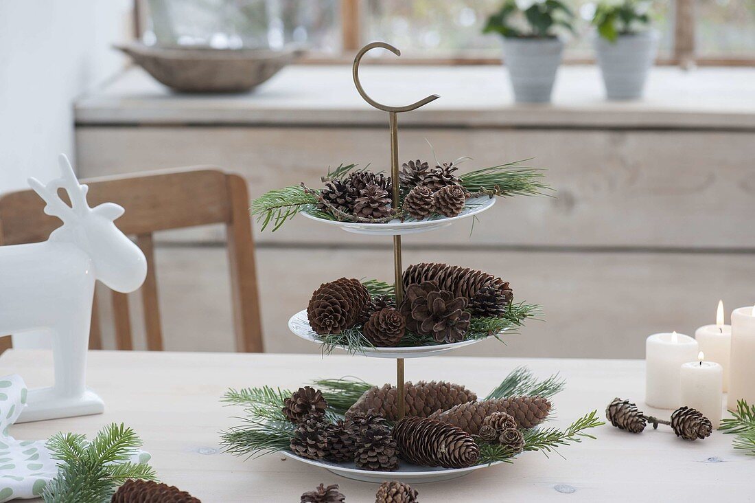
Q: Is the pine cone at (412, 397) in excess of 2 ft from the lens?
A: yep
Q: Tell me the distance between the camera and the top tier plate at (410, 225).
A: 5 ft
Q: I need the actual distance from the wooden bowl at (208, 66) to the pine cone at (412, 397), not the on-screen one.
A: 5 ft
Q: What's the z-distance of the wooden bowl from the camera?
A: 10 ft
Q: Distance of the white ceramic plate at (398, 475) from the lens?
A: 5 ft
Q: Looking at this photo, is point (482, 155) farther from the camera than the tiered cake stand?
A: yep
